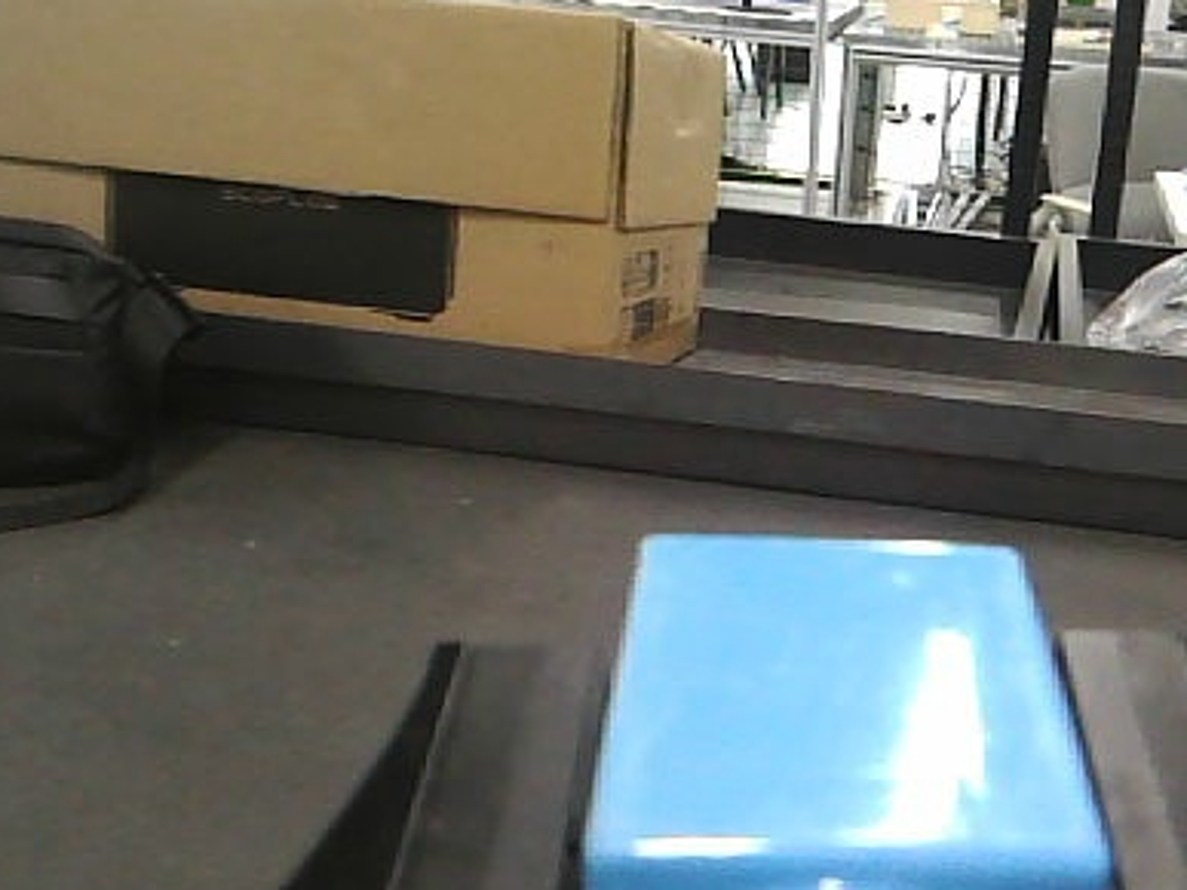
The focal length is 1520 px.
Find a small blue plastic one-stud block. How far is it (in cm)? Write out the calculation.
Position in the image: (851, 863)
Edge pixels: (587, 830), (1102, 830)
Size in pixels = 1102 - 587 = 515 px
True size ≈ 2.9 cm
Depth = focal length * true size / size in pixels = 1520 * 2.9 / 515 = 8.6 cm
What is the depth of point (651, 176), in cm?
100.2
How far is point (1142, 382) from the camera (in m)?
1.158
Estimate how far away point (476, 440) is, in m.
0.980
